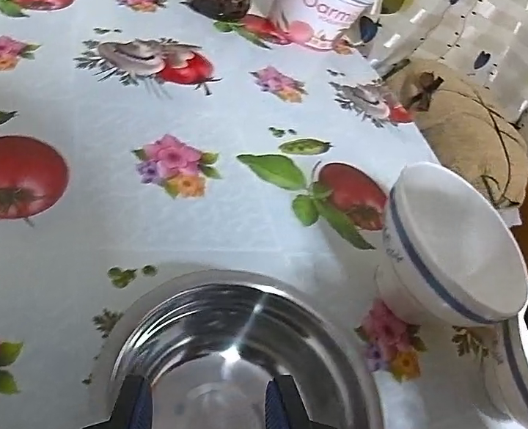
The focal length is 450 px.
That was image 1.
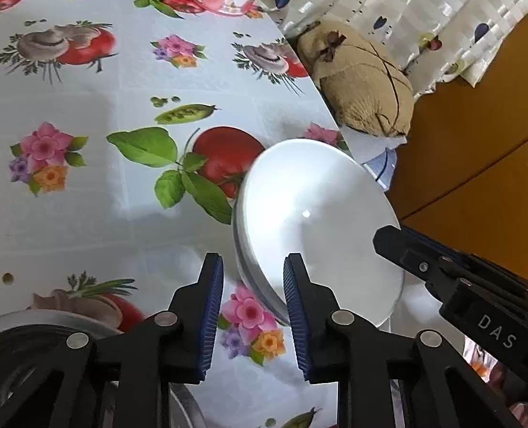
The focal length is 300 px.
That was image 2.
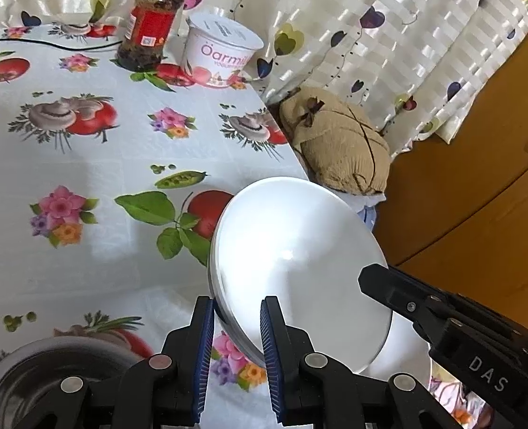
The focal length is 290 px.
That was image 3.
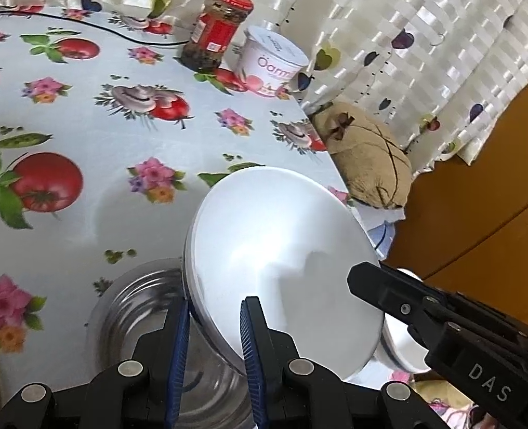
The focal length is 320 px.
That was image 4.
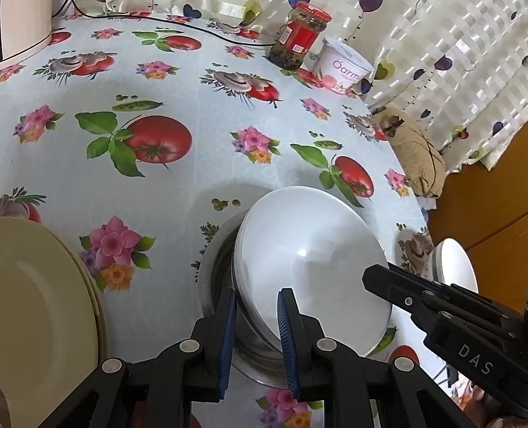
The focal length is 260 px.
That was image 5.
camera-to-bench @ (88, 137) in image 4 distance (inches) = 11
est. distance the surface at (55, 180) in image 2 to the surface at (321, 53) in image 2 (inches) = 20
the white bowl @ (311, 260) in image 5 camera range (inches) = 7
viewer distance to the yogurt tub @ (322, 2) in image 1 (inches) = 18
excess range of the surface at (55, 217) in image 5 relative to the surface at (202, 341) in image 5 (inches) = 3
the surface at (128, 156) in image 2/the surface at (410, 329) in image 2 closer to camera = surface at (128, 156) in image 2
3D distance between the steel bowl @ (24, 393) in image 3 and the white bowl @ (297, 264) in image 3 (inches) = 7
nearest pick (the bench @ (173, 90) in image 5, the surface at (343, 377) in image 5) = surface at (343, 377) in image 5
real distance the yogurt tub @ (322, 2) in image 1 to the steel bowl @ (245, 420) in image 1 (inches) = 17
